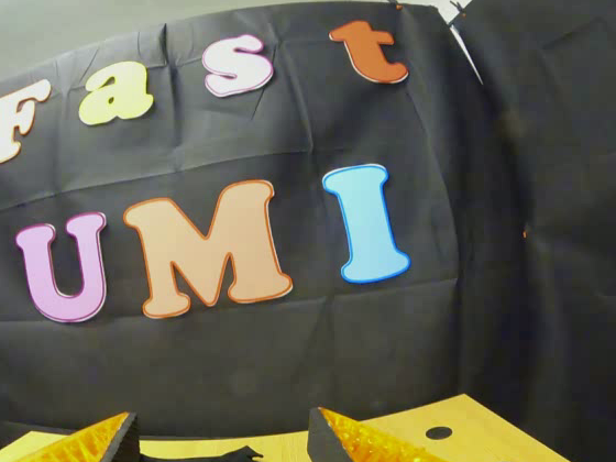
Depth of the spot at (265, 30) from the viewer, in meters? Estimated at 0.994m.
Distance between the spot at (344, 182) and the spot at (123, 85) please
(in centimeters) It comes to 68.2cm.
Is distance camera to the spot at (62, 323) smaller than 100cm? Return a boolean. True
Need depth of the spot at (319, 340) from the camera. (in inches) About 32.3in from the camera.
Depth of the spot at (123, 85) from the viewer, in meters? It's about 0.872m away.
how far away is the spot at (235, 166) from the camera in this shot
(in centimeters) Approximately 87.5cm.
